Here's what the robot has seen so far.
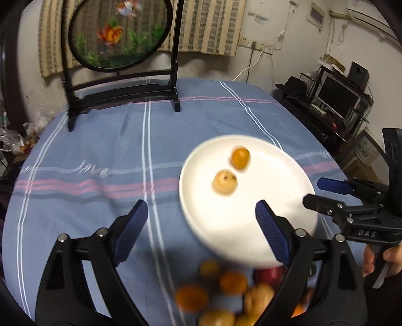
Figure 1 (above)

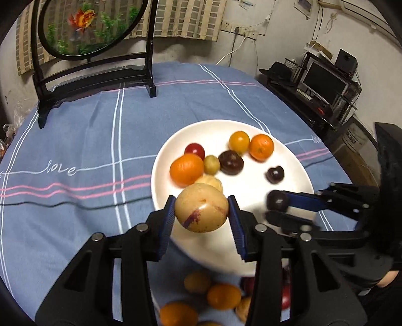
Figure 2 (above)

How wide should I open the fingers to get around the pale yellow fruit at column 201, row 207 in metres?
0.037

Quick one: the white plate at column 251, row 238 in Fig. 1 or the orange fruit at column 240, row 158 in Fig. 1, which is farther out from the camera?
orange fruit

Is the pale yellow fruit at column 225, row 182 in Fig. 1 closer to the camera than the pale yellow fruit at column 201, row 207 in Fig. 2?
Nope.

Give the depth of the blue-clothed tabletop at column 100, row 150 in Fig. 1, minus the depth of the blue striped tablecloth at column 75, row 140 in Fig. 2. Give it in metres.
0.059

